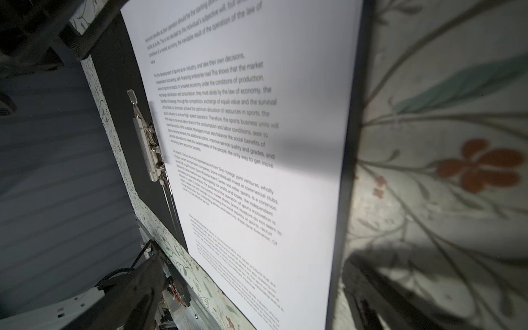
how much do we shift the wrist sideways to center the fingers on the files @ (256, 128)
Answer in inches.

right 0.1 in

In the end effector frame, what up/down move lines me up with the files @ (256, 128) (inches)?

up 2.2 in

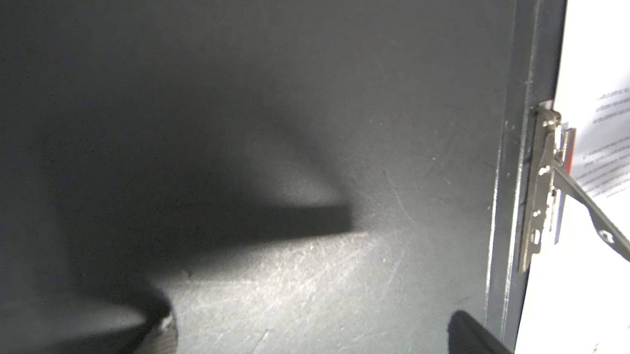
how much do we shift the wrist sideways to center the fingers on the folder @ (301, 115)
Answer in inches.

left 0.1 in

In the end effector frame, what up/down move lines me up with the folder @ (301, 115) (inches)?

up 2.4 in

